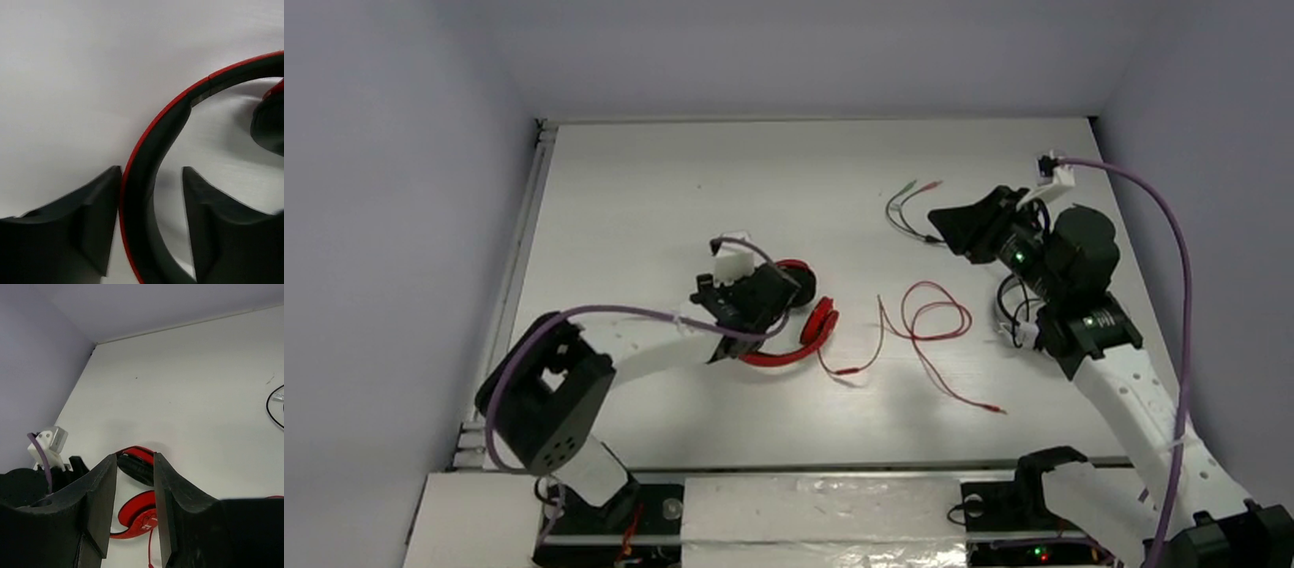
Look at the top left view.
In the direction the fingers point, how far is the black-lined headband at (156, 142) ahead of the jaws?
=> 0.4 inches
